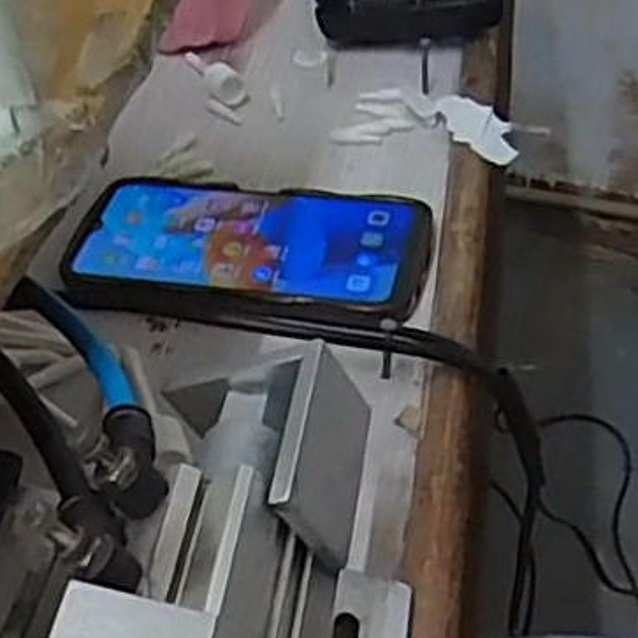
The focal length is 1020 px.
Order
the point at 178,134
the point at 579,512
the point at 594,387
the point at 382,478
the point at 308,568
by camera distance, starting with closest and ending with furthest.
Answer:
the point at 308,568 → the point at 382,478 → the point at 178,134 → the point at 579,512 → the point at 594,387

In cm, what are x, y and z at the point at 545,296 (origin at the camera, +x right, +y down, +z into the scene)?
(33.1, -3.3, 148.2)

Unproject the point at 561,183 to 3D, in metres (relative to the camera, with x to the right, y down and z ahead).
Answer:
(0.382, -0.213, 1.601)

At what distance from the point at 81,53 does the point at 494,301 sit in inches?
45.12

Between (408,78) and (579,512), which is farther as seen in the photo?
(579,512)

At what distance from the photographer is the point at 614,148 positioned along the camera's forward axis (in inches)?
59.48

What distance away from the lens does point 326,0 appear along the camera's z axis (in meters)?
0.643

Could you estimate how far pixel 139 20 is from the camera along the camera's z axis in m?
0.354

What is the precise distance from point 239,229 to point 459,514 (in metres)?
0.190

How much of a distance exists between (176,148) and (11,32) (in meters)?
0.228

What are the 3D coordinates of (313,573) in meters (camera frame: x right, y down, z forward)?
(-0.001, 0.073, 0.291)

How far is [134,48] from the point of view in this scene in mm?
343

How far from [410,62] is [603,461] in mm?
845

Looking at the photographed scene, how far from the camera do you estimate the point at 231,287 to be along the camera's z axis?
470 mm

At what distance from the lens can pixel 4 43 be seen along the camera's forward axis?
1.079 ft

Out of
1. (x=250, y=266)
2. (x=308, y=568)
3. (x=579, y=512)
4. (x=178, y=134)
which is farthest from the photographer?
(x=579, y=512)

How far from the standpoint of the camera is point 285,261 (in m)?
0.472

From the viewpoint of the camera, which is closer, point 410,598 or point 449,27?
point 410,598

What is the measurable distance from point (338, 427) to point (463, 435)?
0.107 meters

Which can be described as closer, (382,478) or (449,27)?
(382,478)

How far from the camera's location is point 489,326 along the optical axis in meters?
1.412

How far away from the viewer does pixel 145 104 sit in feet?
1.923

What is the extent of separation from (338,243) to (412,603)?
7.82 inches
